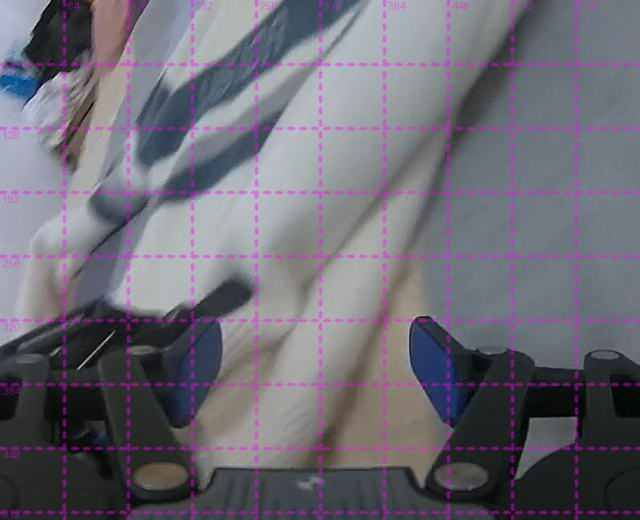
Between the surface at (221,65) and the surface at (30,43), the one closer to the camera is the surface at (221,65).
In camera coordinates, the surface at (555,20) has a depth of 203 mm.
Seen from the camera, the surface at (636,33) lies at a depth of 168 mm.
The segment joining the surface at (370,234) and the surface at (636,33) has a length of 147 mm.
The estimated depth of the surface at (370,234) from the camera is 224 mm.
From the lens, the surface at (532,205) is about 190 mm away.
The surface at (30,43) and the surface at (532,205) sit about 1606 mm from each other.
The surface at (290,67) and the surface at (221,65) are 147 mm apart.
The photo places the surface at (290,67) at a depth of 358 mm.
